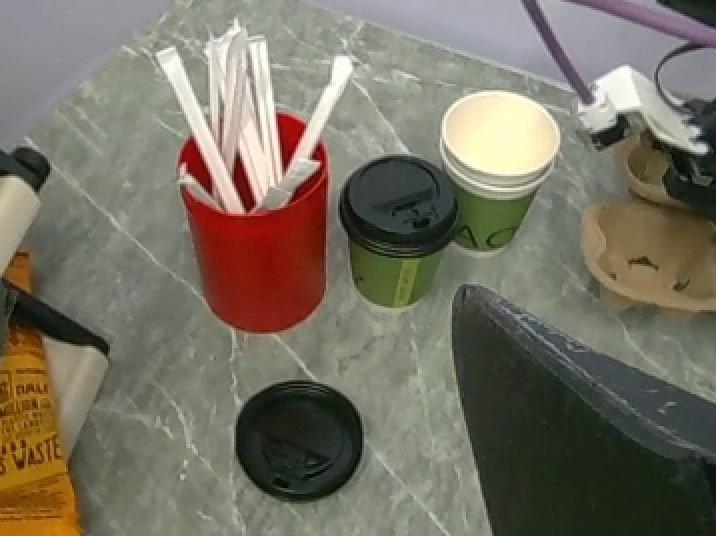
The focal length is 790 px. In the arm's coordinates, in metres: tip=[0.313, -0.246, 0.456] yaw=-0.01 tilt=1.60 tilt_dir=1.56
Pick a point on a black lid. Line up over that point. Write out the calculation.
Black lid: at (301, 433)
Spot straight below the gripper: below the image
Offset right in the image: about 0.004 m
Offset up in the image: about 0.169 m
Image right, in the arm's axes = (cos(yaw), sin(yaw)) = (cos(-0.01), sin(-0.01)) = (1.000, -0.010)
Image up, in the arm's axes = (-sin(yaw), cos(yaw)) = (0.010, 1.000)
Move = offset right * image right + offset up * image up = 0.004 * (1.000, -0.010) + 0.169 * (0.010, 1.000) = (0.006, 0.169) m
Goal = tip + move = (0.313, -0.246) + (0.006, 0.169) = (0.319, -0.077) m
Length of the move = sqrt(0.006^2 + 0.169^2) = 0.169 m
Lined up before the move (within 0.02 m)? 0.169 >= 0.02, so no
